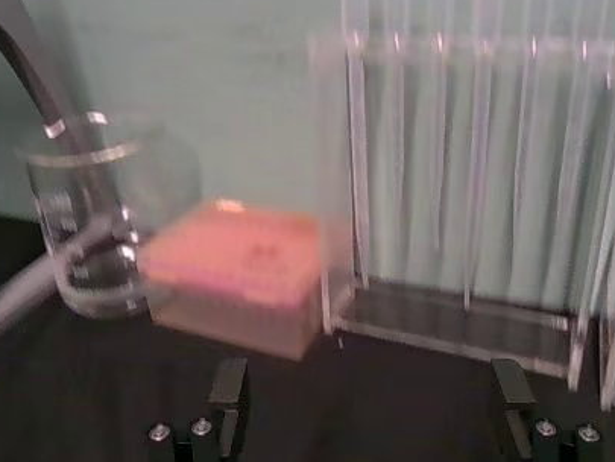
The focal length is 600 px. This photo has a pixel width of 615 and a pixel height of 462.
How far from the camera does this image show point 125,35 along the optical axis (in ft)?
1.40

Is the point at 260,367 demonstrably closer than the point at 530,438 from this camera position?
No

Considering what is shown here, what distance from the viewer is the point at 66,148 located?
425mm

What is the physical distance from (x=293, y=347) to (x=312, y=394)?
35 millimetres

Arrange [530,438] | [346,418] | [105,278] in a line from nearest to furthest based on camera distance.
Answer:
[530,438], [346,418], [105,278]

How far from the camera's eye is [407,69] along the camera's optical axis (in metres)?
0.35

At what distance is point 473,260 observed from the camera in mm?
394

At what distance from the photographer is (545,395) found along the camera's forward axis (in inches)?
12.78

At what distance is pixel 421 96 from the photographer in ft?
1.16

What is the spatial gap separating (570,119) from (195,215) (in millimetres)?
254

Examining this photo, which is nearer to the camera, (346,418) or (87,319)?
(346,418)

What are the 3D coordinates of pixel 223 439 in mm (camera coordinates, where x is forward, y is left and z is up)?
(144, 19, -48)

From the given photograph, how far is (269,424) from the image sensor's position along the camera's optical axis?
325 millimetres

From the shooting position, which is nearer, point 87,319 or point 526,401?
point 526,401

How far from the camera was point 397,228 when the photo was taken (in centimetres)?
40.6

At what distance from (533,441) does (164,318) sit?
1.005 feet

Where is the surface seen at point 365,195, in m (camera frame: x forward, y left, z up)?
(0.400, -0.039, 0.024)

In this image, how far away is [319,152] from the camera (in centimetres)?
38.4

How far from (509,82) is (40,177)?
0.28 m

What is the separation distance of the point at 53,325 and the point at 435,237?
0.26 m

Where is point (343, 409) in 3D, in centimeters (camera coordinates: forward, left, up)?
(33.0, -2.0, -9.6)

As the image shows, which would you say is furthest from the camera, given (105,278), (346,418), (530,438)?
(105,278)

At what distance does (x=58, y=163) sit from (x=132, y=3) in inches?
5.24
